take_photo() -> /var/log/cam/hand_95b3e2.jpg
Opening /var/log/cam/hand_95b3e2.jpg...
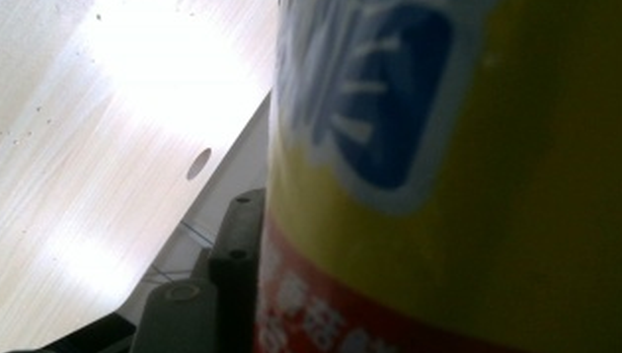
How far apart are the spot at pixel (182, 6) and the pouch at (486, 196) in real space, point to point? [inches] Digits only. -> 12.2
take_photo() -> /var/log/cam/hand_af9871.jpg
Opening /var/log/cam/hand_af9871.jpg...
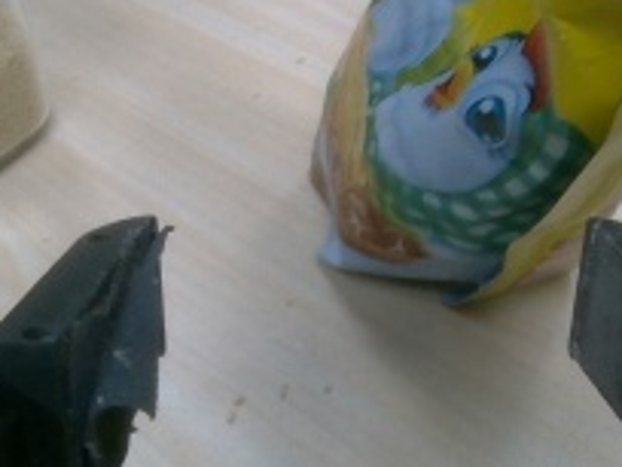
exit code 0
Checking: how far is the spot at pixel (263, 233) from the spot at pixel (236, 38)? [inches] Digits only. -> 4.2
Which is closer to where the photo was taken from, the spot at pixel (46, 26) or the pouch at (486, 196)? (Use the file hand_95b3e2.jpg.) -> pouch at (486, 196)
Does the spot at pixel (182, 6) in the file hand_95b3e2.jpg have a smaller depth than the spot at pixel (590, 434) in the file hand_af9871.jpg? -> No.
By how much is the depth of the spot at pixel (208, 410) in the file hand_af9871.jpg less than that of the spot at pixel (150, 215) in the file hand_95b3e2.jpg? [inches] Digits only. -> 13.8
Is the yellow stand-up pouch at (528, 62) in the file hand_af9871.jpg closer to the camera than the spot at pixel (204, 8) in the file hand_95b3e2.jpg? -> Yes.
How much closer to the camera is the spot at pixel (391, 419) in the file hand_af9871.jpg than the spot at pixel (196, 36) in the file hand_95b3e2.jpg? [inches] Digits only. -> 7.3
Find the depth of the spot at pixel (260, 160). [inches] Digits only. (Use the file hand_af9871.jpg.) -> 8.8
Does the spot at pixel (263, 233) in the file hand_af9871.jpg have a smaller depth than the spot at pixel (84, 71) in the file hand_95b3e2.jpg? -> Yes.
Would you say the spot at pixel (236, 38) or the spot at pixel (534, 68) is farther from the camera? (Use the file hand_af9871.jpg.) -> spot at pixel (236, 38)
